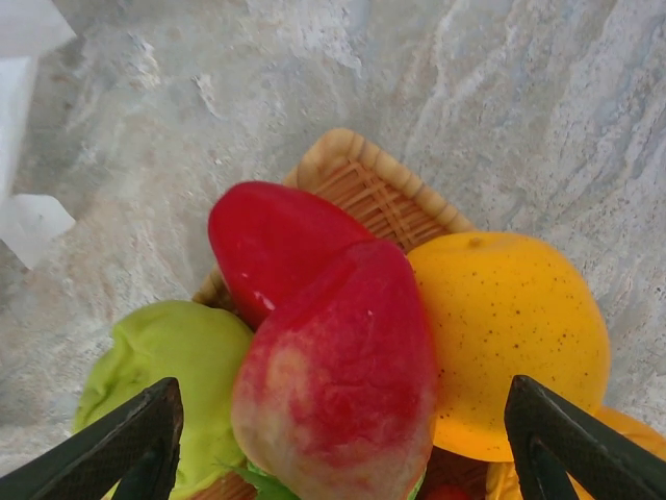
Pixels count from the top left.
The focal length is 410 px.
Question: What is the depth of the red-and-peach fruit @ (333, 365) relative to the woven tray @ (354, 156), as seen from the camera: farther or closer?
a. farther
b. closer
Answer: b. closer

Question: To get to the red-and-peach fruit @ (333, 365), must the orange fruit @ (510, 323) move right or left in the picture?
a. left
b. right
Answer: a. left

Question: Up or down: where is the red-and-peach fruit @ (333, 365) in the image relative to the woven tray @ (354, 156)?
a. up
b. down
Answer: b. down

Question: In the frame, which way do you look from the woven tray @ (354, 156) to find the orange fruit @ (510, 323): down or up?
a. down
b. up
Answer: a. down

Question: left or right: which way does the woven tray @ (354, 156) go to reach the orange fruit @ (510, 323)?
a. right
b. left
Answer: a. right

Question: If we drive the gripper forward 1.9 centimeters, do the fingertips go past the point where they'd be even with the orange fruit @ (510, 323)?
a. No
b. Yes
Answer: a. No

